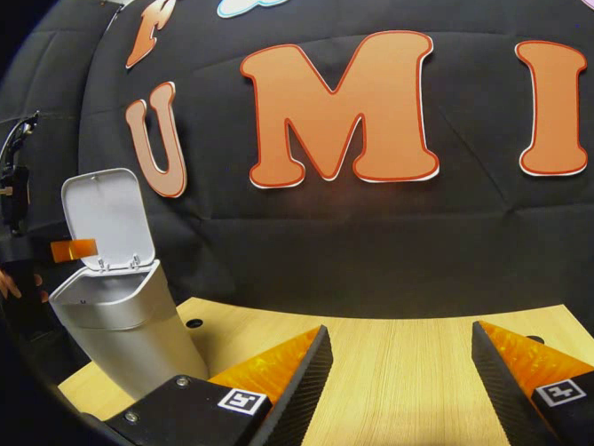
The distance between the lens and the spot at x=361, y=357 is 19.9 inches.
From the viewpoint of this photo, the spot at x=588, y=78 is 9.3 inches away.
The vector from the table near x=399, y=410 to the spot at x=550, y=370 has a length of 15.9 inches.
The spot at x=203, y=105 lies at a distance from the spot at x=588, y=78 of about 31.8 inches.
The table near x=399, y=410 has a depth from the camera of 13.6 inches.
